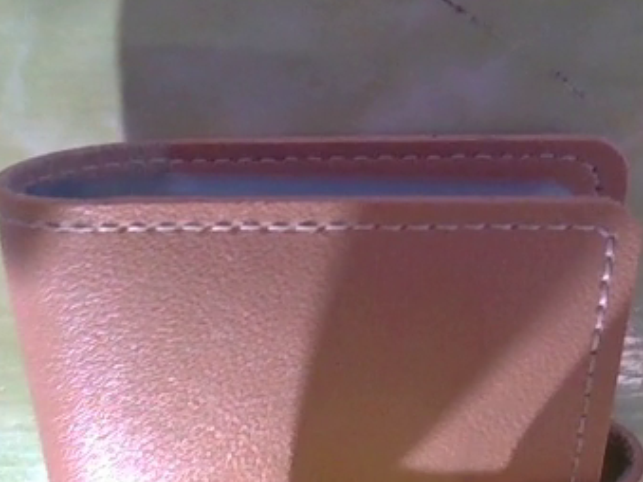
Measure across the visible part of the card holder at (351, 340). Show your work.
Physical size ≈ 7.0 cm
Edge pixels: (40, 433), (611, 424)
Size in the image = √((611 - 40)² + (433 - 424)²) = 571 px
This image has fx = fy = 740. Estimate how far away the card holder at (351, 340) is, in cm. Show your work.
Depth = focal length × physical size / size in the image = 740 × 7.0 / 571 = 9.1 cm
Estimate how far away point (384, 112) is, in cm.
9.5
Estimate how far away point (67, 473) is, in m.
0.091
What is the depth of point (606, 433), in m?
0.090
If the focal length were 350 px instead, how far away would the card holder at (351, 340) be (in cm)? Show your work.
Depth = focal length × physical size / size in the image = 350 × 7.0 / 571 = 4.3 cm
